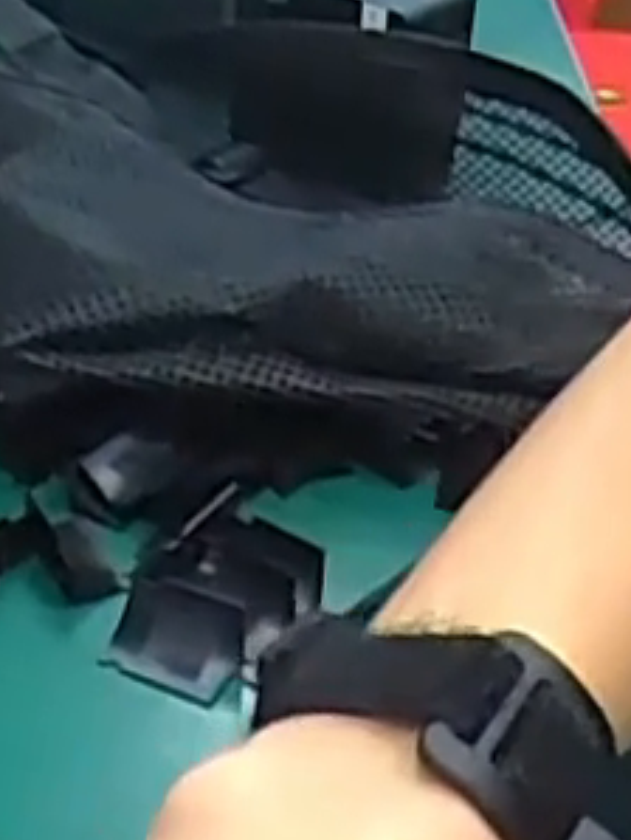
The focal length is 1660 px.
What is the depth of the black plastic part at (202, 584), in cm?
41.7
